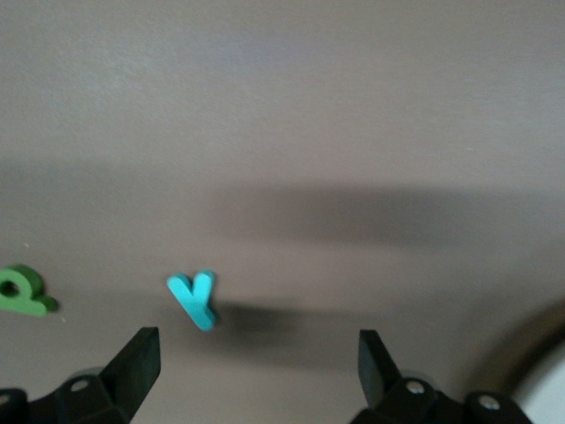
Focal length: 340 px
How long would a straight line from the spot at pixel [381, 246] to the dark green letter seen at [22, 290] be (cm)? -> 19.8 cm
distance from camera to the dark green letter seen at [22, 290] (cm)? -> 18.6 cm
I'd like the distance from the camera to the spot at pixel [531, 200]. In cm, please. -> 17.9 cm
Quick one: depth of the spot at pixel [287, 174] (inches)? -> 7.0 in
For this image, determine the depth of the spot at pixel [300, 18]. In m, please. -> 0.164 m
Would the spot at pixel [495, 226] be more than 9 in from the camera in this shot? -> No
